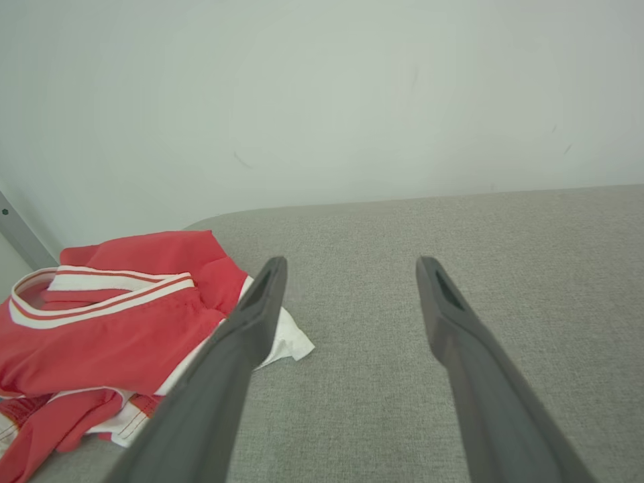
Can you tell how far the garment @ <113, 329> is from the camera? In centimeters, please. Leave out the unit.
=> 23.1
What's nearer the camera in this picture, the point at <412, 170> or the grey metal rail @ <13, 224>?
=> point at <412, 170>
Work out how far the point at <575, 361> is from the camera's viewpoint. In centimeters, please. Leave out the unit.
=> 19.6
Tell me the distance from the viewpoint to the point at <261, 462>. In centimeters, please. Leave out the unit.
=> 19.1
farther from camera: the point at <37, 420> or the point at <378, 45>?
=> point at <378, 45>
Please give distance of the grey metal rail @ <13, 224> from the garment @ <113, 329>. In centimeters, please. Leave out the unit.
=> 65.3
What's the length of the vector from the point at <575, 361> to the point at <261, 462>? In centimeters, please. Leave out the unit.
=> 21.2
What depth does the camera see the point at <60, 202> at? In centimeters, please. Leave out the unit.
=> 69.7
